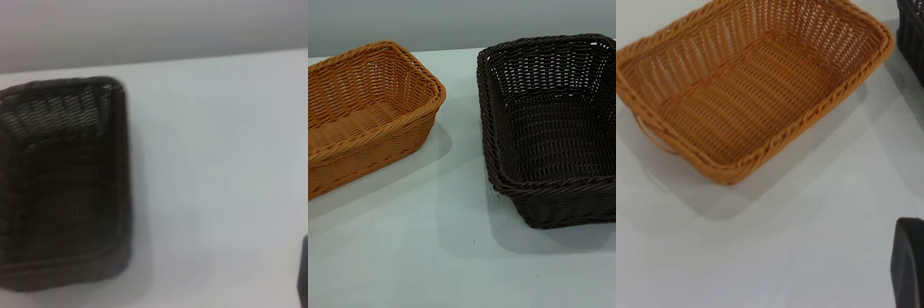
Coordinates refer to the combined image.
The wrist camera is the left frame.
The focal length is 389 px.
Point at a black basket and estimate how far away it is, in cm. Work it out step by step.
Position in the image: (51, 186)
Endpoints: (52, 79), (52, 287)
Apparent span = 287 - 79 = 208 px
True span ≈ 26.5 cm
Distance from the camera = focal length × true span / apparent span = 389 × 26.5 / 208 = 49.6 cm
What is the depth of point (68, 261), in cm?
35.8
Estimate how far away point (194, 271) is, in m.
0.44
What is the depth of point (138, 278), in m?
0.44
